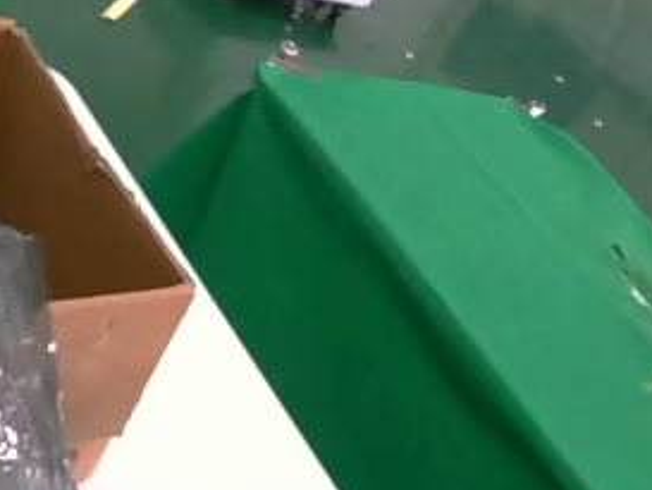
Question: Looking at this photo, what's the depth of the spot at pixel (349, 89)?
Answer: ~49.2 in.

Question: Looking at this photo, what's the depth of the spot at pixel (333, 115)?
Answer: ~45.6 in.

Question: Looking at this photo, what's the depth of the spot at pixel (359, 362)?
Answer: ~40.4 in.

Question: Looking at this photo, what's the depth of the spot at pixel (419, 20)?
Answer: ~160.2 in.

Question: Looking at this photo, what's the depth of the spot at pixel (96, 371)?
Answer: ~18.3 in.

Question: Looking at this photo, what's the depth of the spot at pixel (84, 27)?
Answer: ~102.0 in.

